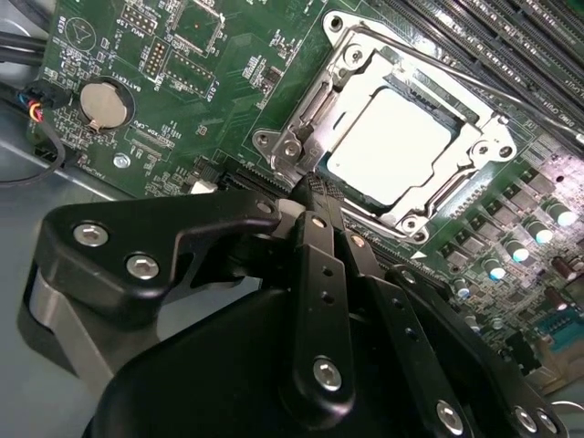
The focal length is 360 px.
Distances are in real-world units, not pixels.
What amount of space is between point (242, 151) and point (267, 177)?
17 millimetres

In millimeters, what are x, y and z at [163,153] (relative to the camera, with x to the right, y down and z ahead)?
(-60, -30, 170)

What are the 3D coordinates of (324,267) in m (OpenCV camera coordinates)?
(0.009, 0.013, 0.094)

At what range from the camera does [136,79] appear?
154 mm

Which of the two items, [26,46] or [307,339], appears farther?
[26,46]

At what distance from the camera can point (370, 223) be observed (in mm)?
180

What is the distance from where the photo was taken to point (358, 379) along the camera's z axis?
7.3 cm

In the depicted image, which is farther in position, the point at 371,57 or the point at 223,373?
the point at 371,57

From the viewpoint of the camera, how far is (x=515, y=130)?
156 millimetres

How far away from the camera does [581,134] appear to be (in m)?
0.15

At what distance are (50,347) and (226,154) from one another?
0.364 ft

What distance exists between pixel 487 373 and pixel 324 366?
49 mm

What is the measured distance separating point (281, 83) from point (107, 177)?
0.323 feet

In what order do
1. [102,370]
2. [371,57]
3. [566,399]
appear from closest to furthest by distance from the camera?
[102,370], [371,57], [566,399]

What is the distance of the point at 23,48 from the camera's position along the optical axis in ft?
0.52

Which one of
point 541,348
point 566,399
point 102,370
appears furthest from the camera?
point 541,348

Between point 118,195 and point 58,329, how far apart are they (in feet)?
0.40

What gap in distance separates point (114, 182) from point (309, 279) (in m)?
0.14

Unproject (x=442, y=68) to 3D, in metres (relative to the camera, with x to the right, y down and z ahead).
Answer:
(0.061, -0.059, 0.143)

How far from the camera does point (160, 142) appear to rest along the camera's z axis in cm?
16.8

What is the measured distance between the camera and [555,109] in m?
0.15

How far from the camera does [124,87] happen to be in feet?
0.51

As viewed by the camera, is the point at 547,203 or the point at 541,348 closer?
the point at 547,203
